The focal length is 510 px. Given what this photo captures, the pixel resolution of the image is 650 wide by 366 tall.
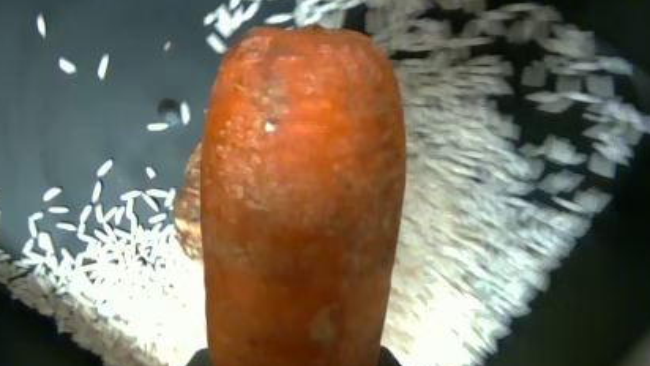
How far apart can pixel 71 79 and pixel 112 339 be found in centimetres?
8.6

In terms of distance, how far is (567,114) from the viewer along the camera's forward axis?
0.500 ft

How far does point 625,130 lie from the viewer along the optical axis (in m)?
0.153

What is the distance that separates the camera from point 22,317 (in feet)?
0.543

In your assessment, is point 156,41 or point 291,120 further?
point 156,41

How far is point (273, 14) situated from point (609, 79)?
0.098m

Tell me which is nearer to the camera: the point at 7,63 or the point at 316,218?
the point at 316,218

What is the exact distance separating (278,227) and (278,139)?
0.011 m

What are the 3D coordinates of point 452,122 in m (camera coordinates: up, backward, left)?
(0.018, -0.154, -0.037)

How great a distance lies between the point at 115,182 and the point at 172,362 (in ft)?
0.207

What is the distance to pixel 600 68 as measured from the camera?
15.0cm

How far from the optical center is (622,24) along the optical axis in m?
0.147

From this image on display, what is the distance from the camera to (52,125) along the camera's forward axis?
0.157m

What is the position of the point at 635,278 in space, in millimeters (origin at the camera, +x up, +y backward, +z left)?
(-29, -161, -94)

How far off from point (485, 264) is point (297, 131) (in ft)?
0.377

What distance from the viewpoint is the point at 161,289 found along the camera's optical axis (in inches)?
6.47

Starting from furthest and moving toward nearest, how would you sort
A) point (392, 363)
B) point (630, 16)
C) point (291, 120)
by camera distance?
point (630, 16) > point (392, 363) > point (291, 120)

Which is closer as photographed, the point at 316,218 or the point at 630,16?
the point at 316,218

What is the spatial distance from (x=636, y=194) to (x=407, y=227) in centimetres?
6.7

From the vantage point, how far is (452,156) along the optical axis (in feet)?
0.510

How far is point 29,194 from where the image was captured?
0.161 metres

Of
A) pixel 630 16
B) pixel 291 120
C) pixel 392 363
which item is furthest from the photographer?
pixel 630 16

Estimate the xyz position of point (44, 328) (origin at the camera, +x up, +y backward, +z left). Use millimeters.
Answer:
(-49, -166, 95)
